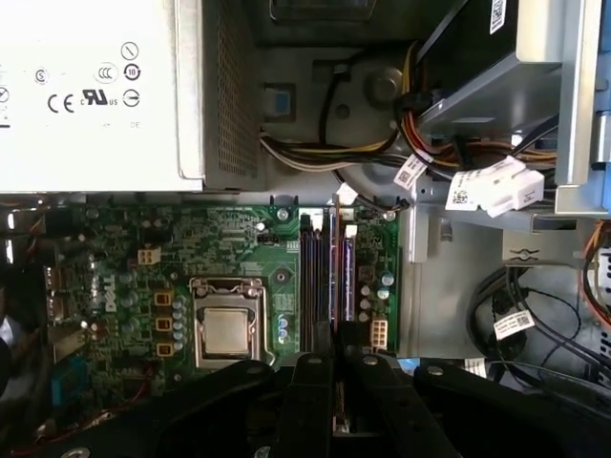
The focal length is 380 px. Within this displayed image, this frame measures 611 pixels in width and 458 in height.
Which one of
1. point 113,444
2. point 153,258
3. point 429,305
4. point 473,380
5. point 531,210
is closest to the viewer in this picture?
point 113,444

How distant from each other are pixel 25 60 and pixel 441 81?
16.1cm

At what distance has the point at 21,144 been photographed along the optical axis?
11.4 centimetres

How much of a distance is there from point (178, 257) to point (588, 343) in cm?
30.4

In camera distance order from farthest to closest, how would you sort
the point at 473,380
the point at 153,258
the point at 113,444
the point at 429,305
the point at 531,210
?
the point at 429,305 → the point at 153,258 → the point at 531,210 → the point at 473,380 → the point at 113,444

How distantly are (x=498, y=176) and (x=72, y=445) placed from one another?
149mm

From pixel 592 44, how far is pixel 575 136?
0.03 meters

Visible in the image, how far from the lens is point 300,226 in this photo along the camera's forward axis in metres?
0.25

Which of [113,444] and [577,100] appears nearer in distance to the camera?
[113,444]

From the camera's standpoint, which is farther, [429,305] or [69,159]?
[429,305]

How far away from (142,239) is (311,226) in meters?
0.12

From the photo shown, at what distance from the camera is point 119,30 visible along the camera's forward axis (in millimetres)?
110

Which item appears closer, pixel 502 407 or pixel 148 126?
pixel 502 407

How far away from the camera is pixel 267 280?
0.26m

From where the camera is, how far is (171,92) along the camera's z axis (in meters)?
0.11

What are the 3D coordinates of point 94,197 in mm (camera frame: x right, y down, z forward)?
(-149, -25, 264)

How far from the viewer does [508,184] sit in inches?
5.37

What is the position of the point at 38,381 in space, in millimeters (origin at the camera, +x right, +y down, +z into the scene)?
(-153, 85, 213)

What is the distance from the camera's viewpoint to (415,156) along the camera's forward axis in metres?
0.22

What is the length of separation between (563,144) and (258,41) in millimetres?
201

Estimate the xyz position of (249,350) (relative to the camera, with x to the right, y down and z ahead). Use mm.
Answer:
(-40, 83, 265)

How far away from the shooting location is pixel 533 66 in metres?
0.11

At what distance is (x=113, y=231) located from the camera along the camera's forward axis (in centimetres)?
26.1
